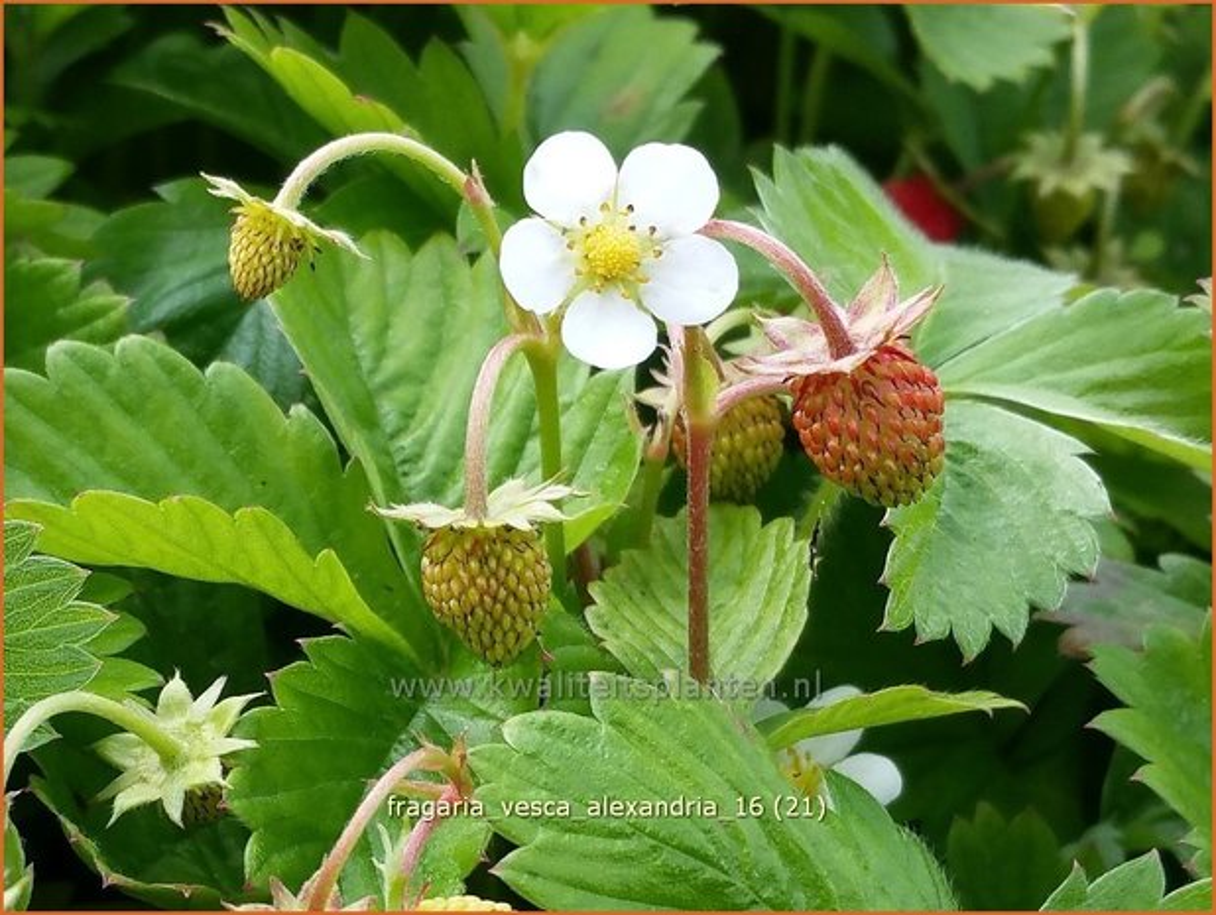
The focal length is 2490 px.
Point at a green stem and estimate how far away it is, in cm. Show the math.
Position in the image: (699, 488)
Edges: (695, 327), (699, 681)
Size in the image = √((699 − 695)² + (681 − 327)²) = 354 px
Physical size ≈ 2.8 cm
Depth = focal length × physical size / size in the image = 2490 × 2.8 / 354 = 19.7 cm
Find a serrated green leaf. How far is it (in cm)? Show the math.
Position in the image: (695, 837)
Edges: (475, 770), (943, 880)
Size in the image = √((943 − 475)² + (880 − 770)²) = 481 px
Physical size ≈ 3.7 cm
Depth = focal length × physical size / size in the image = 2490 × 3.7 / 481 = 19.2 cm
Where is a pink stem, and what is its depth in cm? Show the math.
Position in the image: (483, 424)
Edges: (469, 514), (504, 337)
Size in the image = √((504 − 469)² + (514 − 337)²) = 180 px
Physical size ≈ 1.4 cm
Depth = focal length × physical size / size in the image = 2490 × 1.4 / 180 = 19.4 cm
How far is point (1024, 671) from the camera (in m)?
0.241
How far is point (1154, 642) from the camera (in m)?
0.227
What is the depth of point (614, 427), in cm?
21.7
